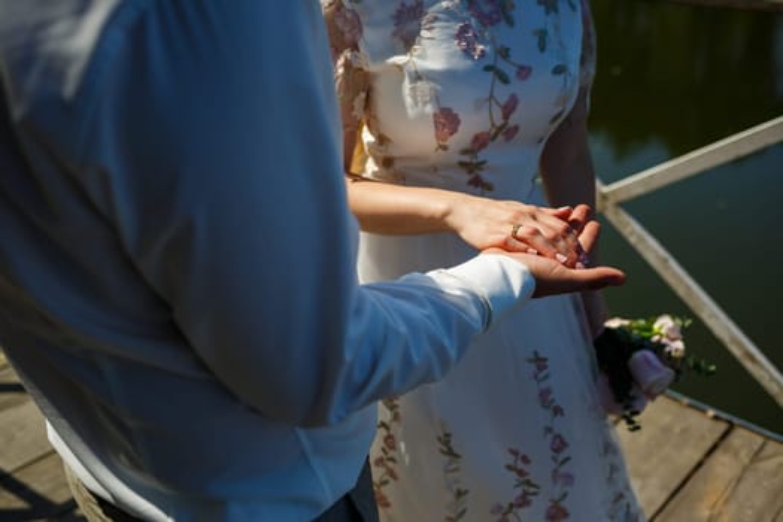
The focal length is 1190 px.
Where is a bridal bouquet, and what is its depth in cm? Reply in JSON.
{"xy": [642, 363], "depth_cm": 167.9}
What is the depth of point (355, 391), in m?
1.083
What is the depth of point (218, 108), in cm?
93.7
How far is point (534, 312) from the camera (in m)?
1.643
